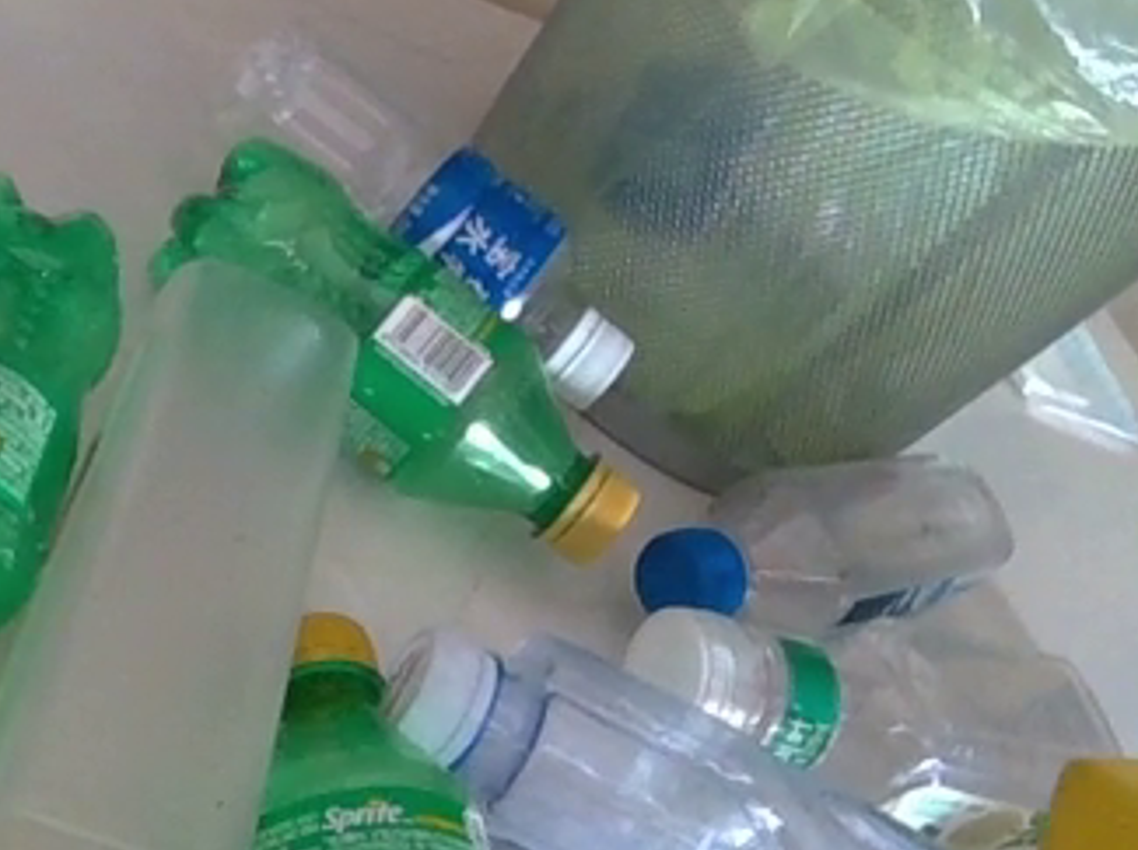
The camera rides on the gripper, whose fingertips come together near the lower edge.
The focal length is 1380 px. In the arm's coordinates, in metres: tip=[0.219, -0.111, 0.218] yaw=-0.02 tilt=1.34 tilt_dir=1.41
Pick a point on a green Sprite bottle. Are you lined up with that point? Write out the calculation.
Green Sprite bottle: at (456, 414)
Going straight down, the gripper lands: below the image
Offset right in the image ~ 0.103 m
Offset up in the image ~ 0.226 m
Image right, in the arm's axes = (cos(yaw), sin(yaw)) = (cos(-0.02), sin(-0.02)) = (1.000, -0.020)
Image up, in the arm's axes = (-sin(yaw), cos(yaw)) = (0.020, 1.000)
Move = offset right * image right + offset up * image up = 0.103 * (1.000, -0.020) + 0.226 * (0.020, 1.000) = (0.108, 0.224) m
Goal = tip + move = (0.219, -0.111) + (0.108, 0.224) = (0.327, 0.113) m
Length of the move = sqrt(0.108**2 + 0.224**2) = 0.249 m
Lined up (within 0.02 m)? 0.249 >= 0.02, so no
